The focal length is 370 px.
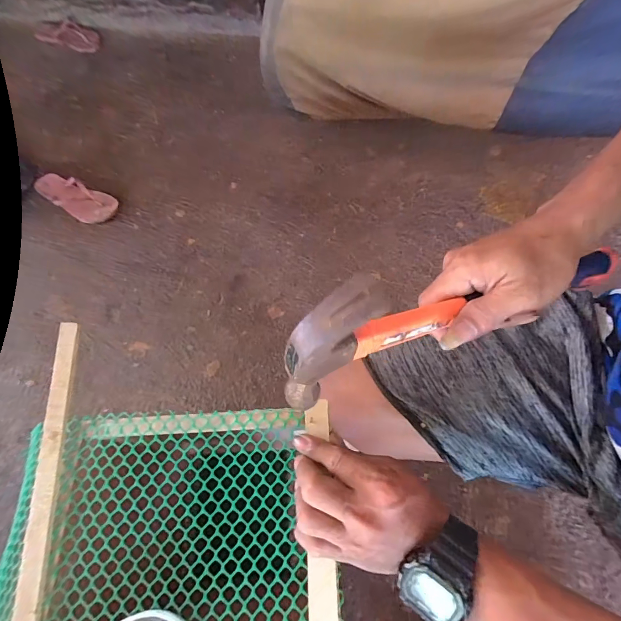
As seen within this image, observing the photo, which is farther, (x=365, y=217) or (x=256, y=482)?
(x=365, y=217)

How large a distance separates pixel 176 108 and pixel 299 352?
1.103 metres

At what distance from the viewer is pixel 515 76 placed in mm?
652

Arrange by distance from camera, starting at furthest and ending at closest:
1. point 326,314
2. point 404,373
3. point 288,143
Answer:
point 288,143, point 404,373, point 326,314

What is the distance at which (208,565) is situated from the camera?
30.9cm

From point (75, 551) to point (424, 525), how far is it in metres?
0.292

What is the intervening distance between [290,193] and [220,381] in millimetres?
497

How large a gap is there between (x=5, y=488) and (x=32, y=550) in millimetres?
488

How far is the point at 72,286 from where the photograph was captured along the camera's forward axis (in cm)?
83.0

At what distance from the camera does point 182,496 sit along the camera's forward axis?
328 millimetres

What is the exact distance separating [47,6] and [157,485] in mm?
1631

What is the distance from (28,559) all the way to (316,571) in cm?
23.8

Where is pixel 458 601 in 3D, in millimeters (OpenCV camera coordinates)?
(106, 208, 262)

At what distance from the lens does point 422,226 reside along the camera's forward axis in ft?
2.906

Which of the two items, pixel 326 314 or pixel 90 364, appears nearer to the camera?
pixel 326 314

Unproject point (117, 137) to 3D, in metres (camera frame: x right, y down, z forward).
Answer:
(-0.539, -0.483, 1.026)

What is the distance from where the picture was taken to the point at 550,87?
0.655 meters

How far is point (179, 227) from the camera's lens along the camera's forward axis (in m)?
0.898

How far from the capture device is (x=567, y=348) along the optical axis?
39.9cm

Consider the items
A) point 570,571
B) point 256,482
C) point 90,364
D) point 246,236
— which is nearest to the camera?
point 256,482

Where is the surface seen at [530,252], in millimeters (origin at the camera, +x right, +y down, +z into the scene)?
(164, -43, 274)

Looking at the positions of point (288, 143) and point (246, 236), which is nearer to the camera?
point (246, 236)

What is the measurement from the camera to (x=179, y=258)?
860 millimetres
